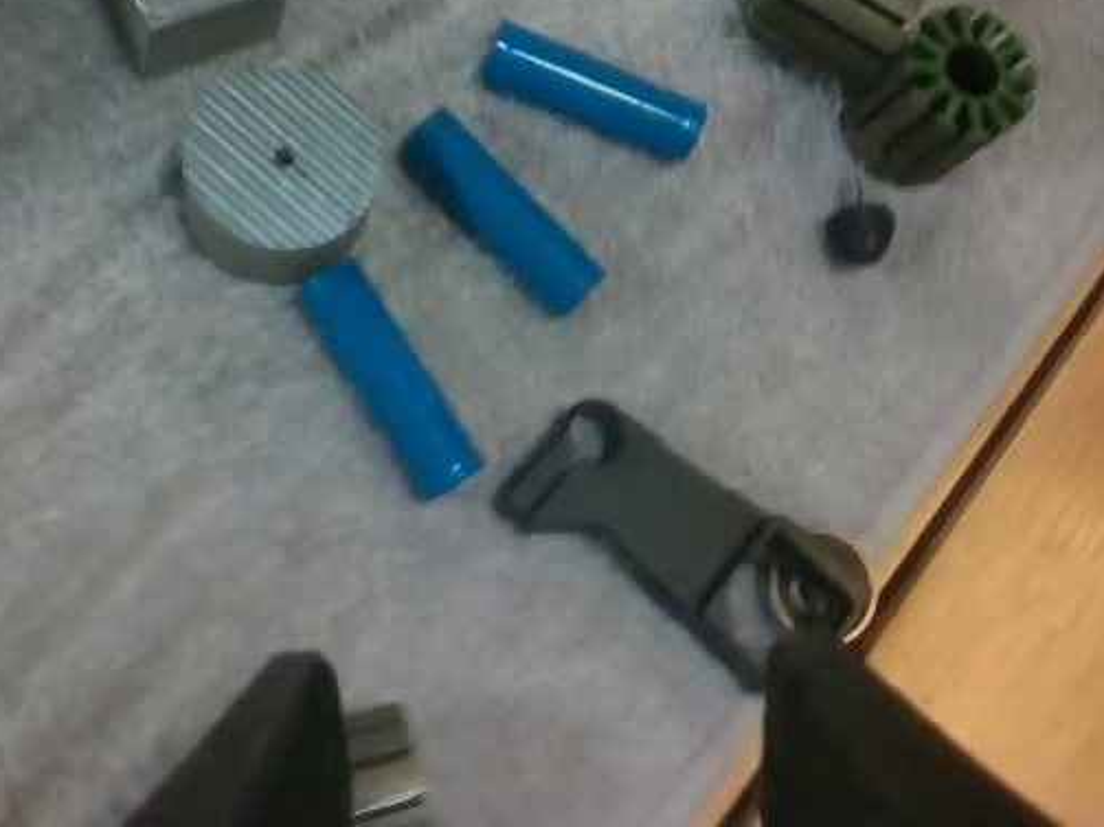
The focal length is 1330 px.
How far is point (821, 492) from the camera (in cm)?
37.5
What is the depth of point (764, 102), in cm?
40.5
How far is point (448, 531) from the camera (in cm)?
34.5
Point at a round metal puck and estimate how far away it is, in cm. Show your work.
Location: (282, 152)
Edges: (282, 66), (282, 284)
Size in the image = 284 − 66 = 218 px
Physical size ≈ 5.5 cm
Distance = focal length × physical size ÷ size in the image = 1330 × 5.5 ÷ 218 = 33.6 cm
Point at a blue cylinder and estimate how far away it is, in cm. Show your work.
Location: (363, 338)
Edges: (322, 272), (456, 486)
Size in the image = √((456 − 322)² + (486 − 272)²) = 252 px
Physical size ≈ 6.4 cm
Distance = focal length × physical size ÷ size in the image = 1330 × 6.4 ÷ 252 = 33.8 cm
